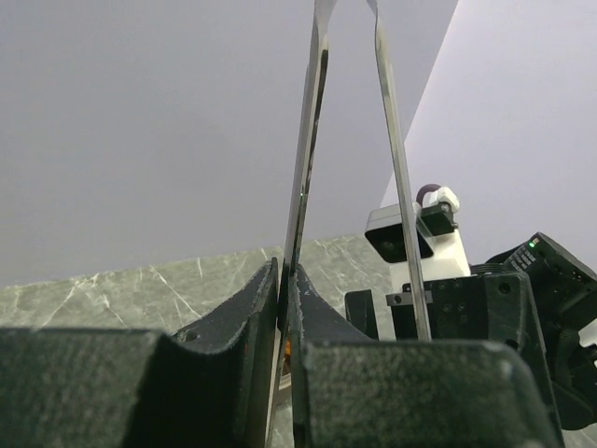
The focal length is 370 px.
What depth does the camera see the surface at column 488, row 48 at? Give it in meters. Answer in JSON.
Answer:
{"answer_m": 0.762}
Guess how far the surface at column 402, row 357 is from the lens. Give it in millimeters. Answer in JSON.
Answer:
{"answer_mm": 33}
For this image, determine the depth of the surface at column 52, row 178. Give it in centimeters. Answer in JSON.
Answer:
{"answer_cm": 49.9}
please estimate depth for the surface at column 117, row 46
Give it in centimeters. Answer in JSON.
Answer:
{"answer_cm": 46.8}
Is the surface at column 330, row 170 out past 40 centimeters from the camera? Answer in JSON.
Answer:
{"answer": true}
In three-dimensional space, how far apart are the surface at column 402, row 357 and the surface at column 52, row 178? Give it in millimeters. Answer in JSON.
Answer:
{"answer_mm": 586}
